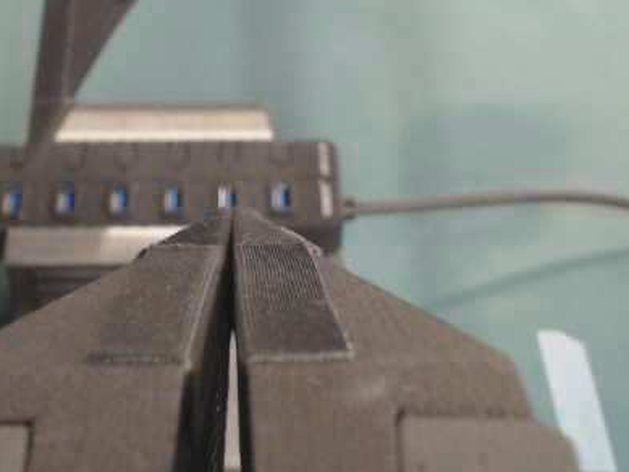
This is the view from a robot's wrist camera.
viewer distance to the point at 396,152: 48 cm
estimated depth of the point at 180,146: 42 cm
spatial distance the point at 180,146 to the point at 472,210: 14 cm
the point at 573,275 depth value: 44 cm
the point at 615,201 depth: 46 cm
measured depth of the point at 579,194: 46 cm
